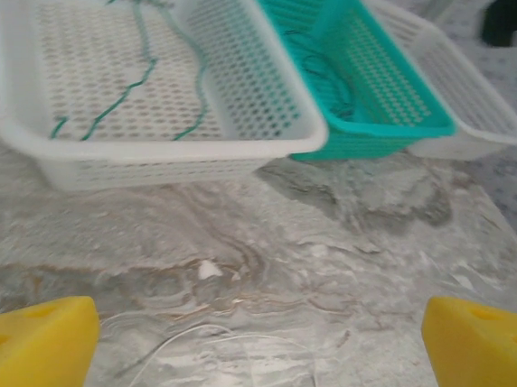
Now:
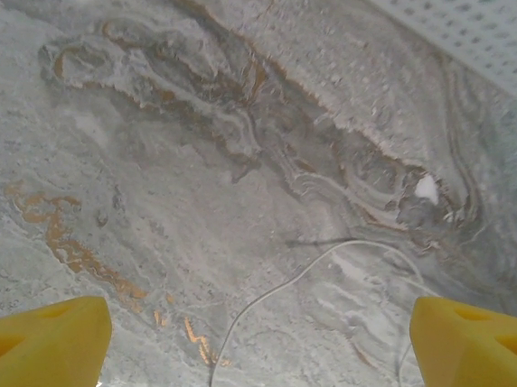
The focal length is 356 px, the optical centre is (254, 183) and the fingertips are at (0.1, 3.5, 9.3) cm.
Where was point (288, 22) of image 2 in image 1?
[42, 234]
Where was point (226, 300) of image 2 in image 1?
out of view
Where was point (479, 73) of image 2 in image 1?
[205, 179]
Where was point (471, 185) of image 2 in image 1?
[241, 246]
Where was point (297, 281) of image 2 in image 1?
out of view
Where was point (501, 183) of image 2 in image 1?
[263, 230]
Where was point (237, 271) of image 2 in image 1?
out of view
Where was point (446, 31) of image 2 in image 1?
[164, 172]
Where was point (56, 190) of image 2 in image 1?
out of view
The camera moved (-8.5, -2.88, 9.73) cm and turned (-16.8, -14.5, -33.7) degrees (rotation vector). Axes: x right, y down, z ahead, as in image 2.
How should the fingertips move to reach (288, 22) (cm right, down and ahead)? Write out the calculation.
Same point in image 1: (42, 234)
Lens distortion: small
Without the rotation = (42, 234) rotated by (16.8, 14.5, 33.7) degrees = (175, 40)
Shift in x = 175 - 288 = -113 px
Pixels from centre = 175 - 254 = -79 px
Depth = (focal length × move right - pixels from centre × move ahead) / shift = (356 × (-8.5) - (-79) × 9.73) / (-113) = (-3026 - (-768.67)) / (-113) = -2257.33 / (-113) = 20.0 cm
Right of the camera ≈ 1.9 cm
Down from the camera ≈ -9.2 cm
Offset = (right, down, depth) - fingertips = (1.9, -9.2, 20.0) - (0.1, 3.5, 9.3) = (1.8, -12.7, 10.7) cm
Between the fingers? no
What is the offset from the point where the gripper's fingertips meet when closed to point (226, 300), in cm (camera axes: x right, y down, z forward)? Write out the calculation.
Same point in image 1: out of view, so can't triangulate
Depth by eye ≈ 17.2 cm
Right of the camera = (x - centre x) × depth / focal length = (226 - 254) × 17.2 / 356 = -1.4 cm
Down from the camera = (y - centre y) × depth / focal length = (300 - 183) × 17.2 / 356 = 5.7 cm
Offset = (right, down, depth) - fingertips = (-1.4, 5.7, 17.2) - (0.1, 3.5, 9.3) = (-1.5, 2.2, 7.9) cm
Between the fingers? no
